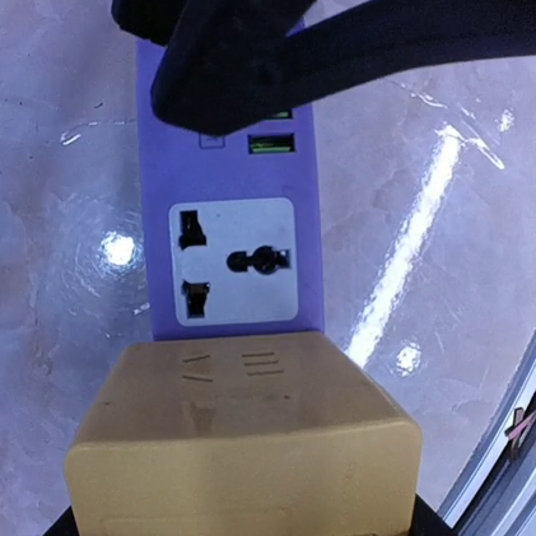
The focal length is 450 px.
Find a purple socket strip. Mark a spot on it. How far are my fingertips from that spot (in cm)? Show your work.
Where the fingertips would meet: at (246, 504), depth: about 9.4 cm
Purple socket strip: at (190, 167), depth: about 11.7 cm
Ahead = object depth - fingertip depth = 11.7 - 9.4 = 2.3 cm
Right of the fingertips: about -1.5 cm
Down from the fingertips: about -8.1 cm
Total distance = sqrt(ahead^2 + right^2 + down^2) = sqrt(2.3^2 + (-1.5)^2 + (-8.1)^2) = 8.6 cm
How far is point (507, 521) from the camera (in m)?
0.173
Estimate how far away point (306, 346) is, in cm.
10.6
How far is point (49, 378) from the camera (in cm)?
15.7
